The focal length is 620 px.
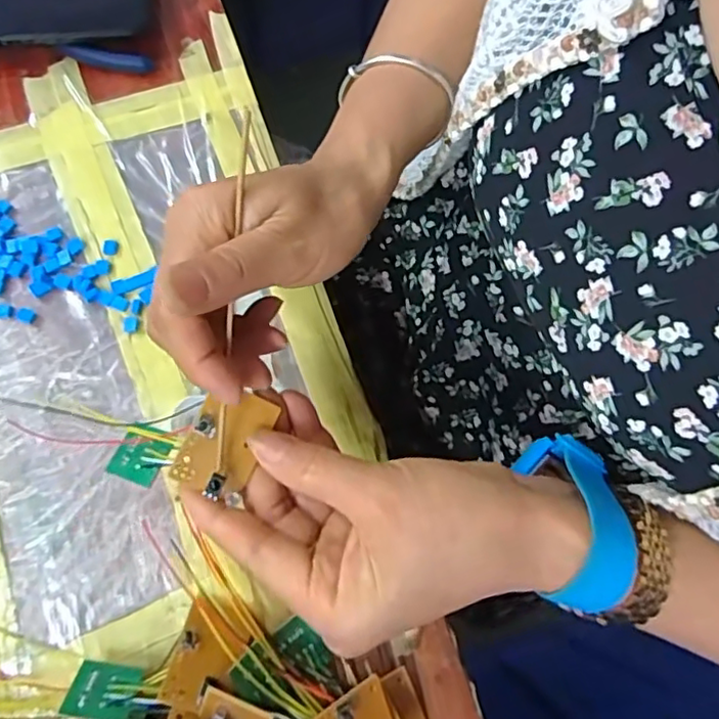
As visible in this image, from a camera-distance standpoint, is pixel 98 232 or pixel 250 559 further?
pixel 98 232

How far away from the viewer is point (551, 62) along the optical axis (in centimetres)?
21.3

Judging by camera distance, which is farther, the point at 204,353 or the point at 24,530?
the point at 24,530

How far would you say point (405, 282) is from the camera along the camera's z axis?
41.7 cm

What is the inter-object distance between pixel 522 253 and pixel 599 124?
0.062 meters

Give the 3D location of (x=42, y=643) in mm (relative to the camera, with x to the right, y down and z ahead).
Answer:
(-149, 130, 312)

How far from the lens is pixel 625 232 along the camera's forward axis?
0.213 metres

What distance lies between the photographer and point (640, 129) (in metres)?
0.198

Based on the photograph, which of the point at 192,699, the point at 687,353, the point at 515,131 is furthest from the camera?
the point at 192,699

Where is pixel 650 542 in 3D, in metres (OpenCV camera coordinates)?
(0.109, 0.066, 0.249)

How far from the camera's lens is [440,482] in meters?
0.236

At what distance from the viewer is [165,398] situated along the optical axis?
33.1 cm

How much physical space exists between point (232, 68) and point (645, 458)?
32.0 cm

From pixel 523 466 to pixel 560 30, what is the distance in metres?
0.182

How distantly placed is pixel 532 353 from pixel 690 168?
0.141 m

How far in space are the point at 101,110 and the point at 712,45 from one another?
329mm

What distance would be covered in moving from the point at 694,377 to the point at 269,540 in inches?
6.39

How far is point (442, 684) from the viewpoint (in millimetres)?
328

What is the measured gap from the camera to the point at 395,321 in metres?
0.413

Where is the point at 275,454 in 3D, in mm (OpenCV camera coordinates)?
(-33, 35, 250)

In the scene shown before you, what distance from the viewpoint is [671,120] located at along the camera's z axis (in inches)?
7.48

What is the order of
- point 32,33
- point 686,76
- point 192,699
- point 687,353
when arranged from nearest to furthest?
point 686,76 < point 687,353 < point 192,699 < point 32,33

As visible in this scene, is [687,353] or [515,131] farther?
[515,131]
